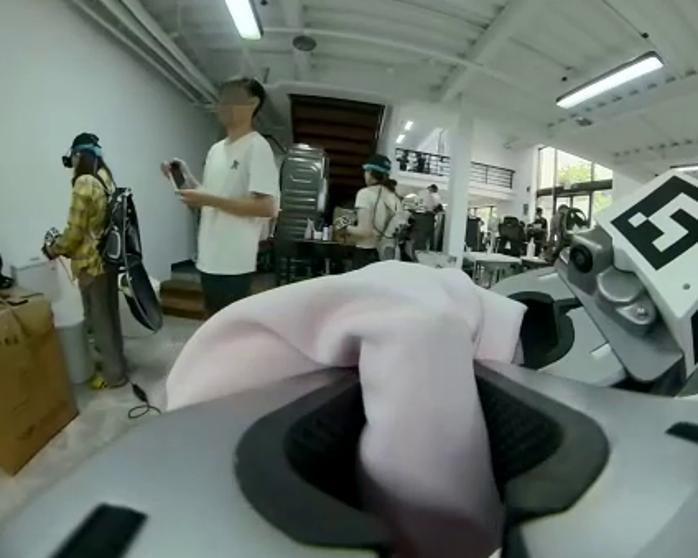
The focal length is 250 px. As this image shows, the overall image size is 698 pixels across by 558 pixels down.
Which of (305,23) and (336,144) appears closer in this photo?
(305,23)

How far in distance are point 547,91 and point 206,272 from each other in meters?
3.677

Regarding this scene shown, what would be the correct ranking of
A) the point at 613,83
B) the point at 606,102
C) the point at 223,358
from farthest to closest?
1. the point at 606,102
2. the point at 613,83
3. the point at 223,358

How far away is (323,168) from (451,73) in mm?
1937

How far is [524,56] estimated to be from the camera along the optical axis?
1.425 m

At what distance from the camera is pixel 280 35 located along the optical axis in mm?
1869

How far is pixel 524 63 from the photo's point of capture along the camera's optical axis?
1514mm

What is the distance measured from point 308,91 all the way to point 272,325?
11.206ft

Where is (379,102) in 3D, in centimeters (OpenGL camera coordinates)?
(28.5, 224.1, -271.6)

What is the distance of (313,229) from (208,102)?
2452 millimetres

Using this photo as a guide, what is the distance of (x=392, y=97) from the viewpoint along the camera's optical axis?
2.505m

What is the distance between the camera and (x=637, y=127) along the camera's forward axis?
157.0cm

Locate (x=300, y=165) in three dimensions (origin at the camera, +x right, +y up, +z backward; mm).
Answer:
(-652, 1385, -2973)

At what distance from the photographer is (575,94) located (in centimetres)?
131.1

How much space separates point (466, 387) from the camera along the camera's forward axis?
70mm

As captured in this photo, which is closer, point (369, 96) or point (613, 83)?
point (613, 83)

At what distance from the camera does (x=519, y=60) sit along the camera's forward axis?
1.497 m

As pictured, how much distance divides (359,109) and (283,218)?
71.11 inches

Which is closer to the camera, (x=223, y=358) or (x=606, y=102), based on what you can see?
(x=223, y=358)

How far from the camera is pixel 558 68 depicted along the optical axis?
136.6 cm

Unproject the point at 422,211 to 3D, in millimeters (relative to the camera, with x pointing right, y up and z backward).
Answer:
(967, 912, -3174)

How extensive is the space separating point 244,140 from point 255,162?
13.8 cm

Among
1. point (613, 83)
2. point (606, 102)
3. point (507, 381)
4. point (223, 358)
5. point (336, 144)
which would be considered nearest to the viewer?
point (507, 381)
